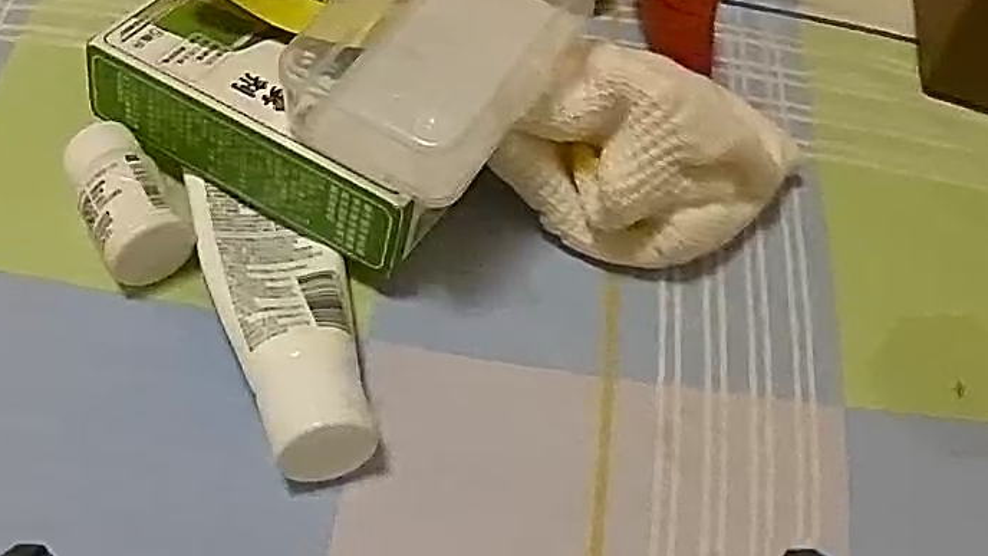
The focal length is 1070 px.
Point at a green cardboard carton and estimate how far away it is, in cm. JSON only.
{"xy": [244, 135], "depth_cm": 30.5}
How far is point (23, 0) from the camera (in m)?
0.381
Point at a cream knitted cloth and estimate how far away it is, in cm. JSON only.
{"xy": [645, 173], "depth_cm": 30.2}
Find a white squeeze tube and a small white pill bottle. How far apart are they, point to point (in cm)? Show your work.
White squeeze tube: pixel (287, 322), depth ≈ 28.9 cm
Small white pill bottle: pixel (122, 201), depth ≈ 30.2 cm
Gap in the image plane ≈ 6.1 cm
Depth gap = 30.2 - 28.9 = 1.3 cm
Distance = √(gap in the image plane² + depth gap²) = √(6.1² + 1.3²) = 6.2 cm
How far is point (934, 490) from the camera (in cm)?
29.8
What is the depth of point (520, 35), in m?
0.310
